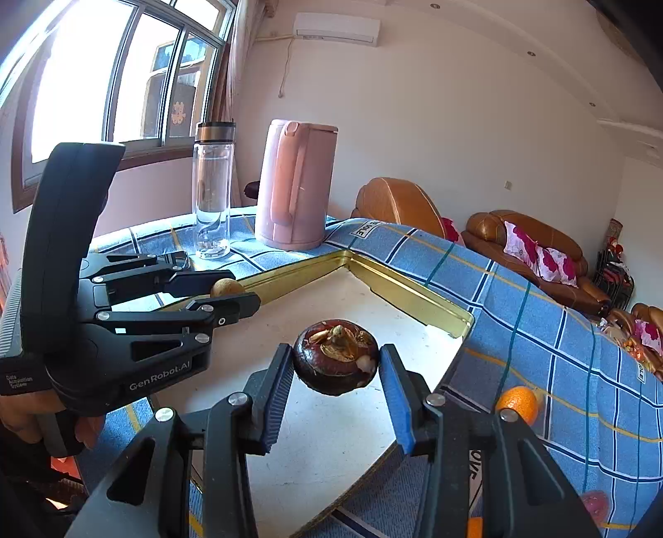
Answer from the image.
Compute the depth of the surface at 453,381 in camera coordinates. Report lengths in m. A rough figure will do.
0.23 m
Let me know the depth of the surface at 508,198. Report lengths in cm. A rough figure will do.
223 cm
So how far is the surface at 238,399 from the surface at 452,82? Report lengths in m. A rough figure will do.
2.87 m
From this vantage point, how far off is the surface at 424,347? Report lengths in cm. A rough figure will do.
26 cm
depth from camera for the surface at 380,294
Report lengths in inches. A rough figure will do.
13 in
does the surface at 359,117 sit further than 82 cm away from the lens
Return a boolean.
true
